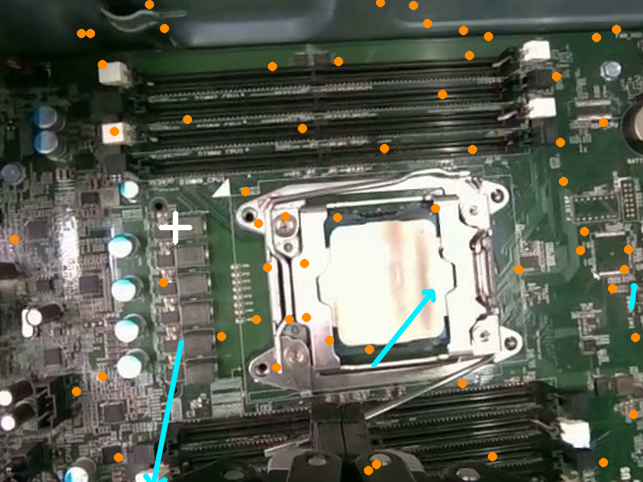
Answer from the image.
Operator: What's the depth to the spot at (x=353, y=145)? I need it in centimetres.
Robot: around 18.6 centimetres
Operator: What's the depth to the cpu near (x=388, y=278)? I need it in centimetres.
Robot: around 18.0 centimetres
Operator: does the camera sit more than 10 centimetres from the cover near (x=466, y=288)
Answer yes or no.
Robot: yes
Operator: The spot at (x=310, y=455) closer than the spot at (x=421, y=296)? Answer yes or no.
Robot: yes
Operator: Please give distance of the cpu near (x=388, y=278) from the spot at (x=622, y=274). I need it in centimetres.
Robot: around 9.6 centimetres
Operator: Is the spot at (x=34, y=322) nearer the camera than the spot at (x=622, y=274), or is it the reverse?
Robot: the spot at (x=34, y=322)
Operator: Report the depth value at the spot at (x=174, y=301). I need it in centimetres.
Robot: around 17.8 centimetres
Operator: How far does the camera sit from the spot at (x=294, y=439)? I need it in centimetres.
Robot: around 17.9 centimetres
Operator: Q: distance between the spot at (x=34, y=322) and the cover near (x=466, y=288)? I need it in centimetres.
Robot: around 14.9 centimetres
